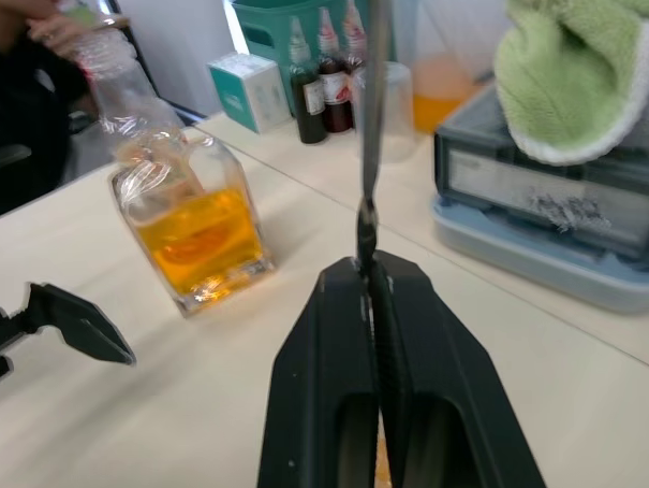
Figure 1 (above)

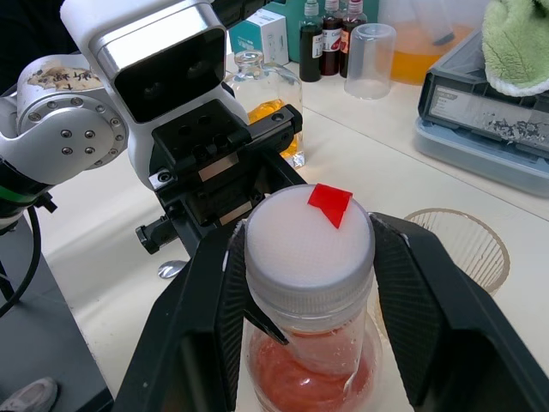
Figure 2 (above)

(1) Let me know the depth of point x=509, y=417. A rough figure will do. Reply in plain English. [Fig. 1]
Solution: The camera is 0.06 m from point x=509, y=417.
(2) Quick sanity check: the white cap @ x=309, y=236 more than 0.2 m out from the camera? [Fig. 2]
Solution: No
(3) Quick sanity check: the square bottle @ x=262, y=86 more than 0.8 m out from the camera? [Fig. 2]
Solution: No
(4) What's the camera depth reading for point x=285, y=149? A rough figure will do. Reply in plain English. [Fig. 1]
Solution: Looks like 0.54 m.
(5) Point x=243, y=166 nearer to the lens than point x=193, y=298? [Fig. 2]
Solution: No
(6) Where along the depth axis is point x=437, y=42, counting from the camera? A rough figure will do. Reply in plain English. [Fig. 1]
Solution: The camera is 0.42 m from point x=437, y=42.
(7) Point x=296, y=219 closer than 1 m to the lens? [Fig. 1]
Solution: Yes
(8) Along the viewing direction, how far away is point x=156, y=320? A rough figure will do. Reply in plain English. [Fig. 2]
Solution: It's 0.06 m away.
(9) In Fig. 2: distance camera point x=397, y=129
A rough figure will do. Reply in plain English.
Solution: The camera is 0.47 m from point x=397, y=129.
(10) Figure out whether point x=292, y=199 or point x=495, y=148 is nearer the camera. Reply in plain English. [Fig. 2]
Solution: That would be point x=292, y=199.
